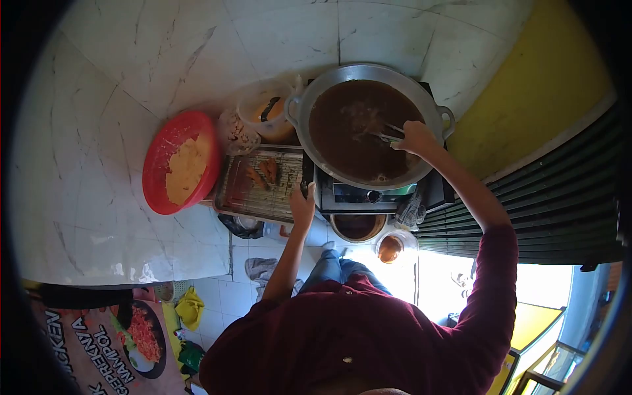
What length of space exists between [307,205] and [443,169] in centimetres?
32.6

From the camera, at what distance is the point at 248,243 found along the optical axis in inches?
56.03

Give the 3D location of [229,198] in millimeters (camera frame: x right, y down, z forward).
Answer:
(-365, 21, 751)

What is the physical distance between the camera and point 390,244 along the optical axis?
131.8cm

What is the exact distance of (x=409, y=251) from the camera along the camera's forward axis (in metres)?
1.28

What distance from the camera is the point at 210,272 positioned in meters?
1.14

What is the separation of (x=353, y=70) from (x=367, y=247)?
1105 mm

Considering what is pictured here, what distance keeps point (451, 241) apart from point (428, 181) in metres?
0.38

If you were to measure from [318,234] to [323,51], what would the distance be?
110.2 centimetres

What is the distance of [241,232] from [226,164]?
649 millimetres

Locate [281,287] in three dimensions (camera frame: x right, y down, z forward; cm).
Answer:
(-8.9, 20.9, 41.4)

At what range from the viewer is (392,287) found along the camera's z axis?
4.102 feet

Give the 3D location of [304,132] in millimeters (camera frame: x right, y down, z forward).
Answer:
(-45, -171, 552)

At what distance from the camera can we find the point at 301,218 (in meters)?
0.49

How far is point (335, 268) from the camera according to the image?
81.6 centimetres

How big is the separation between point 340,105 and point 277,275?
0.51m

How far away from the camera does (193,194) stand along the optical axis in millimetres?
598

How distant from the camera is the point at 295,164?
0.76 meters
